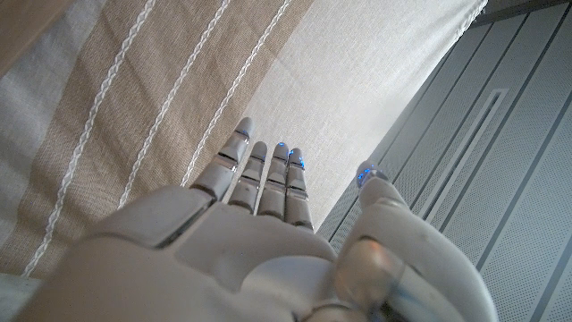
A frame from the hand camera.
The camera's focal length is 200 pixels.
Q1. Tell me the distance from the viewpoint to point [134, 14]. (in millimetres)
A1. 399

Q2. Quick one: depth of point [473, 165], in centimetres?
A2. 119.3

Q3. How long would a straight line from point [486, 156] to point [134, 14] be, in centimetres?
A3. 166.5

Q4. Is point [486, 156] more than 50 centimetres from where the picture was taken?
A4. yes

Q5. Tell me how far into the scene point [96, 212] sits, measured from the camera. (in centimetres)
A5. 45.3

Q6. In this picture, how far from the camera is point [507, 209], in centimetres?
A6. 100.0

